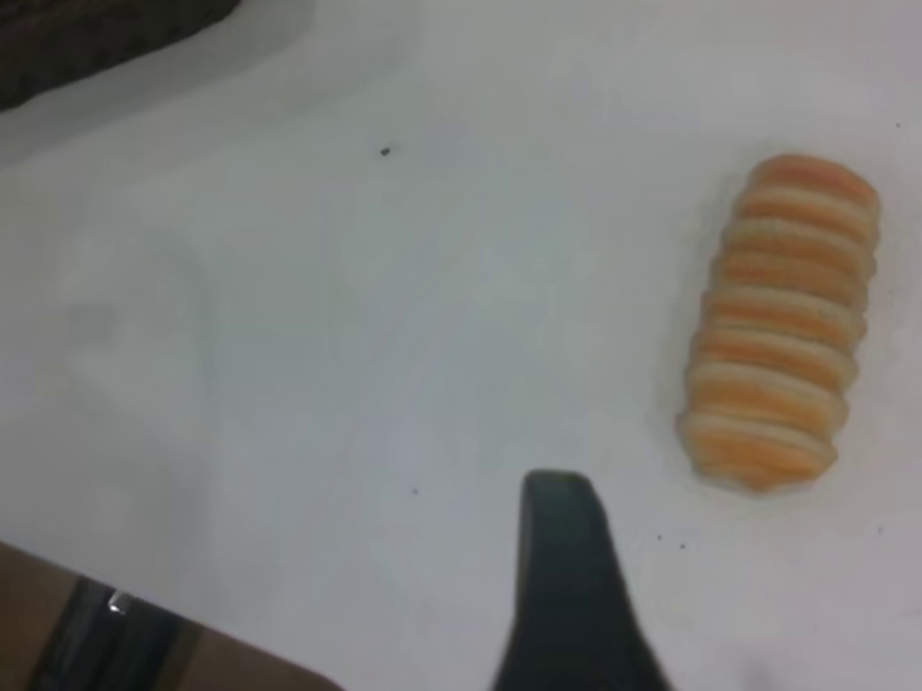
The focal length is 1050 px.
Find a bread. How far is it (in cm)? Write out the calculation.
Position in the image: (778, 320)
Endpoints: (744, 488), (819, 158)
Apparent size = √((819 - 744)² + (488 - 158)²) = 338 px
Actual size ≈ 14.6 cm
Distance = focal length · actual size / apparent size = 1050 · 14.6 / 338 = 45.4 cm
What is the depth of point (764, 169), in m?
0.470
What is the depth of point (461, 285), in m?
0.510
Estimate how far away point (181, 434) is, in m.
0.510
